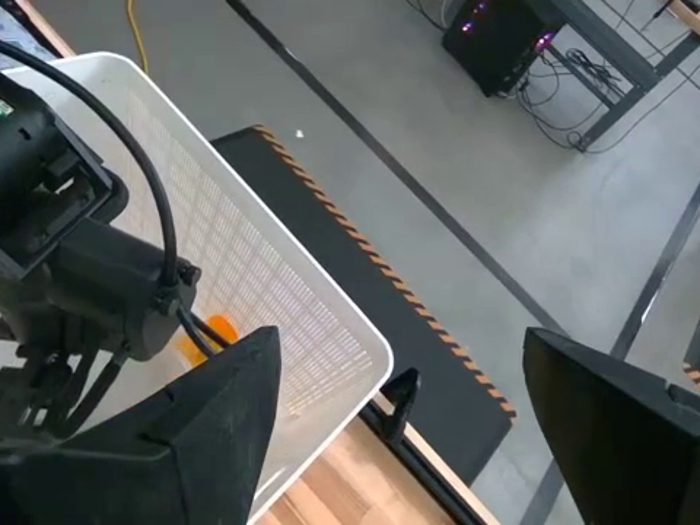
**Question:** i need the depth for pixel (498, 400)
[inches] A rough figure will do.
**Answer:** roughly 64 in

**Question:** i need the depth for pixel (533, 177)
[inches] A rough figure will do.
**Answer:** roughly 100 in

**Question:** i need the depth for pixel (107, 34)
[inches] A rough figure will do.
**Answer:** roughly 76 in

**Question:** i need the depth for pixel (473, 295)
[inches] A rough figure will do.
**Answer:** roughly 76 in

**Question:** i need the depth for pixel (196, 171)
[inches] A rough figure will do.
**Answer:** roughly 17 in

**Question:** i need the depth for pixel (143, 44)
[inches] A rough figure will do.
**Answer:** roughly 78 in

